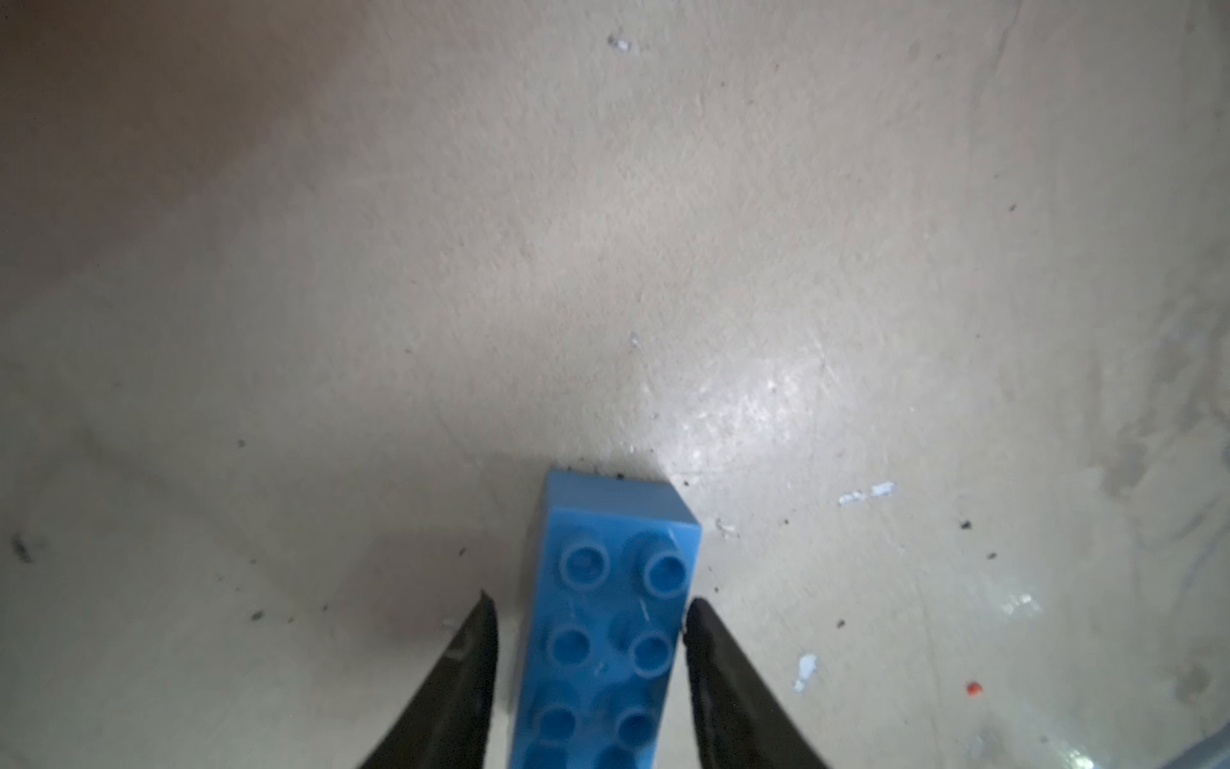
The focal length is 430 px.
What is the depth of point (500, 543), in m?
0.102
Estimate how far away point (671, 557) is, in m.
0.086
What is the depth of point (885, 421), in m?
0.109
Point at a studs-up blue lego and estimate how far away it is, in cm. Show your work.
Location: (621, 532)
Endpoints: (532, 618), (678, 638)
Size in the image = sqrt((678 - 532)^2 + (638 - 618)^2) = 147 px
True size: about 3.0 cm
Distance = focal length * true size / size in the image = 430 * 3.0 / 147 = 8.8 cm
